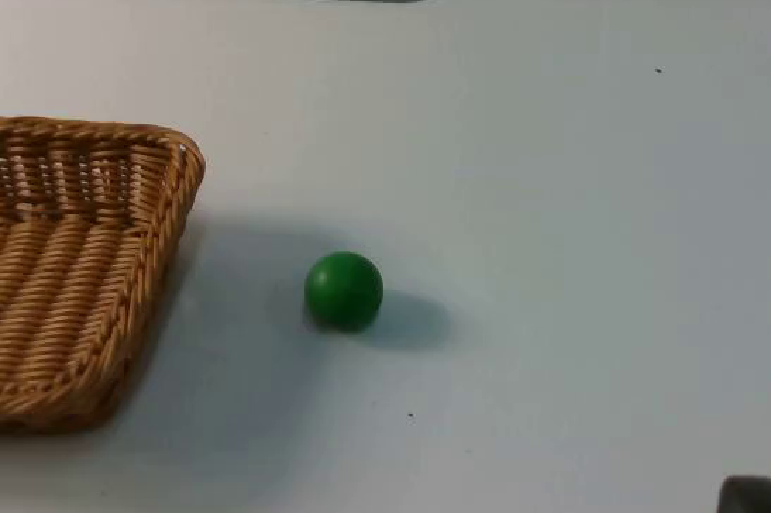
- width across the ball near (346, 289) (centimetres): 4.4
